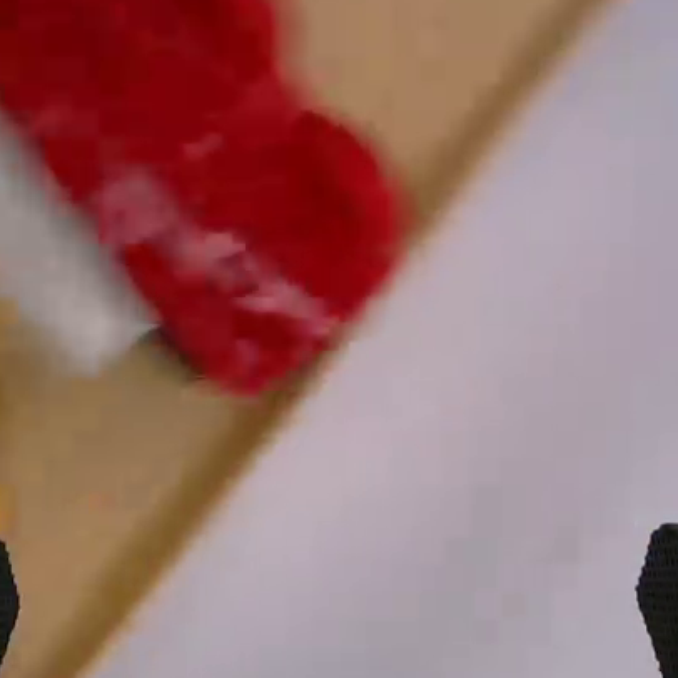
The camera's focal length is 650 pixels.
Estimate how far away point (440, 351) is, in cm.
19.6
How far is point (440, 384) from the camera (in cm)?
19.8
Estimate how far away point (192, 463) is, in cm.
16.6
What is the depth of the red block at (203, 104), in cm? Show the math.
Physical size ≈ 5.0 cm
Opposite edges: (73, 199), (279, 50)
Apparent size = sqrt((279 - 73)^2 + (199 - 50)^2) = 254 px
Depth = focal length * physical size / apparent size = 650 * 5.0 / 254 = 12.8 cm
